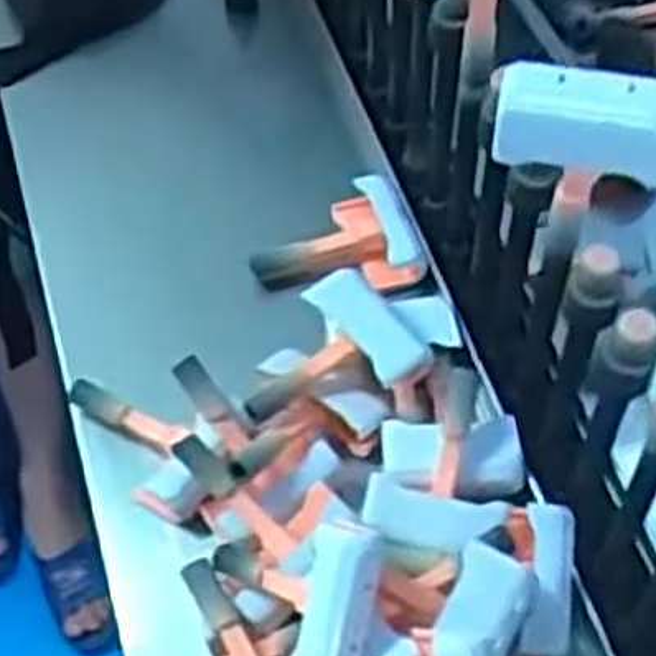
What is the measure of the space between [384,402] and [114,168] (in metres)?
0.365

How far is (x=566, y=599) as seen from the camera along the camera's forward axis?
629 mm

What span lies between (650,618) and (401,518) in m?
0.137

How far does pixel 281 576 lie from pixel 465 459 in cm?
12.4

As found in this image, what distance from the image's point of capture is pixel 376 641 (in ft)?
1.856

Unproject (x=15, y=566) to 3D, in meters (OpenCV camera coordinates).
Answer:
(-0.420, 0.321, 1.597)

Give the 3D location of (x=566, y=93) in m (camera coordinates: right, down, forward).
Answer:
(0.099, -0.098, 0.503)

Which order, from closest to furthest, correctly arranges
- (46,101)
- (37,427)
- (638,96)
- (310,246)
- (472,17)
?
(638,96), (472,17), (310,246), (46,101), (37,427)

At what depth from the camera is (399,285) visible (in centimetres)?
77.1

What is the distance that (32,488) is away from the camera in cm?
155.2

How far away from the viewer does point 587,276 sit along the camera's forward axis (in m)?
0.542

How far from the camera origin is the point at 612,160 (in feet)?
1.720

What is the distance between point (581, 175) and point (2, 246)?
24.37 inches

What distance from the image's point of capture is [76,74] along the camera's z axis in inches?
36.49

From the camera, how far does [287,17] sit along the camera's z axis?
0.953 m

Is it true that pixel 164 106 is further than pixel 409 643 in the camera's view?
Yes

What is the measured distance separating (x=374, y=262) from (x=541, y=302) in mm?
140

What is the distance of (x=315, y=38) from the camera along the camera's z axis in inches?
37.53

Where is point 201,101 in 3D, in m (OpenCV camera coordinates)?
(-0.101, -0.181, 0.957)

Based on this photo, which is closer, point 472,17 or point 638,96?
point 638,96

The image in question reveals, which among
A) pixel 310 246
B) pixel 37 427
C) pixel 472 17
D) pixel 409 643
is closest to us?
pixel 409 643

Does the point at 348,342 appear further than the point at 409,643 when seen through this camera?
Yes

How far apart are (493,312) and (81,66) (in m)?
0.406
